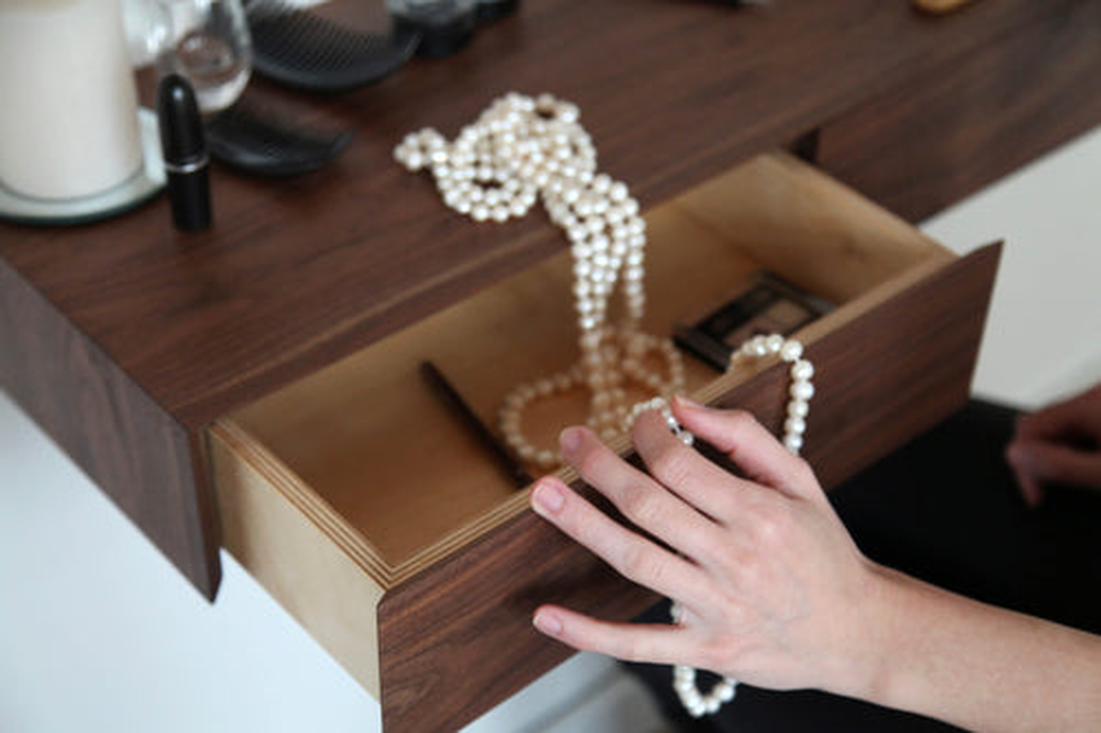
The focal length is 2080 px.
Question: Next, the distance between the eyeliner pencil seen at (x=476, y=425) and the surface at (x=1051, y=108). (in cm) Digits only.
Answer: 44.8

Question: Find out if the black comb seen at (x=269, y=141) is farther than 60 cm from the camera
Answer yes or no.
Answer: yes

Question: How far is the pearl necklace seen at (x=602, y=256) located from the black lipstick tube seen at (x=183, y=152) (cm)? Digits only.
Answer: 22.0

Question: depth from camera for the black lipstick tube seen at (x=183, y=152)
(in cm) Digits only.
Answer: 99.6

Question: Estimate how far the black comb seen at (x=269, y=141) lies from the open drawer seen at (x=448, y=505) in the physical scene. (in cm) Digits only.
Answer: 21.2

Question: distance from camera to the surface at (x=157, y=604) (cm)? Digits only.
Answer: 125.1

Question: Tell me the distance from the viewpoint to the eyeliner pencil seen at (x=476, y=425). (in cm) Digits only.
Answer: 110.8

